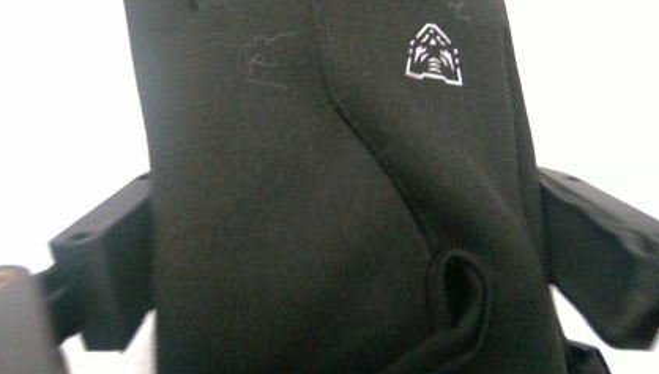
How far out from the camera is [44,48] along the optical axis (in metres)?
0.12

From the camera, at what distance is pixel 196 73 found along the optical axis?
0.214 feet

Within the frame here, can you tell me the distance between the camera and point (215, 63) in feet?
0.22

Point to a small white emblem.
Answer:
(432, 52)

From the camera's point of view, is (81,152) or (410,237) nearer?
(410,237)

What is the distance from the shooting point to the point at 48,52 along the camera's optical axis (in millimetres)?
115

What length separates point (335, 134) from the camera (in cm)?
6.5

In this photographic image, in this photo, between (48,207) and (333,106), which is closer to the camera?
(333,106)

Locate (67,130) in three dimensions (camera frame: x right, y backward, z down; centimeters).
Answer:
(-8.4, -10.9, -1.8)

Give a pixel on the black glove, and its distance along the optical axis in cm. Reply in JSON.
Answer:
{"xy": [336, 194], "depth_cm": 6.2}

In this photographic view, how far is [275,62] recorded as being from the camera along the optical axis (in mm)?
67

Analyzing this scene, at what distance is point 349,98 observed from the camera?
0.06 metres

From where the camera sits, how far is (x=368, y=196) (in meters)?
0.06

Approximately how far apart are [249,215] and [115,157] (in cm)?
7.1

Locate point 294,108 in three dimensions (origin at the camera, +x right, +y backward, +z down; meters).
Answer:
(-0.007, -0.065, -0.015)

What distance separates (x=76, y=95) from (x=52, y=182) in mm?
30

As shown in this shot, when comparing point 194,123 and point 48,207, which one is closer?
point 194,123
